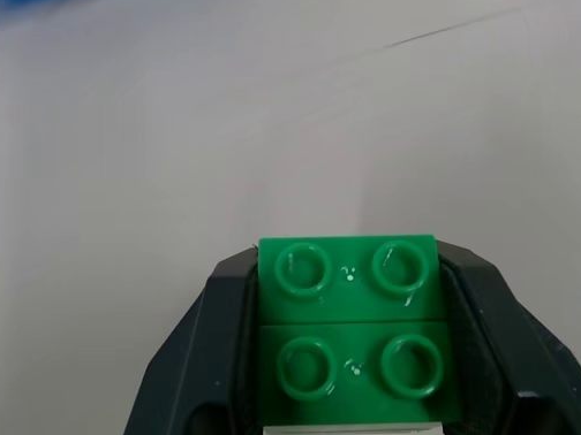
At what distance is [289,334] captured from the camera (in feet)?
0.250

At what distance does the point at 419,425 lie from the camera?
0.071 m

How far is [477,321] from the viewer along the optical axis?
6.5 centimetres

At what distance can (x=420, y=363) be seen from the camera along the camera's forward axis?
0.072 metres

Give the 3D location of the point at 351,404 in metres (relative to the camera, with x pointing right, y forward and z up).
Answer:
(0.010, 0.070, -0.030)

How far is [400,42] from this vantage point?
234 millimetres

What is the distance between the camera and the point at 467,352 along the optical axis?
0.067 meters

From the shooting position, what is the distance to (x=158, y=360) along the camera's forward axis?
6.3 cm

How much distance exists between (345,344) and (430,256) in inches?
0.88

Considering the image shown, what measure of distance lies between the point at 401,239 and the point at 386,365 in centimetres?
2.3

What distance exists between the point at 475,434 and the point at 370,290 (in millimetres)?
27

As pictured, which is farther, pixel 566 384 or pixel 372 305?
pixel 372 305

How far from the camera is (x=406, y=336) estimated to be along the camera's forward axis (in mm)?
71

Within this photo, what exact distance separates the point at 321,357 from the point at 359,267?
1.7cm

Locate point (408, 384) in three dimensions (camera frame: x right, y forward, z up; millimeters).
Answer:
(19, 71, -27)

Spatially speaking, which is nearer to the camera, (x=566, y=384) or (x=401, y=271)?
(x=566, y=384)

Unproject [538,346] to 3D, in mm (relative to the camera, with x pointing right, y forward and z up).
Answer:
(34, 60, -18)

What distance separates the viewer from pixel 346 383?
7.2 cm

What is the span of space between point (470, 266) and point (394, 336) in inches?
0.71
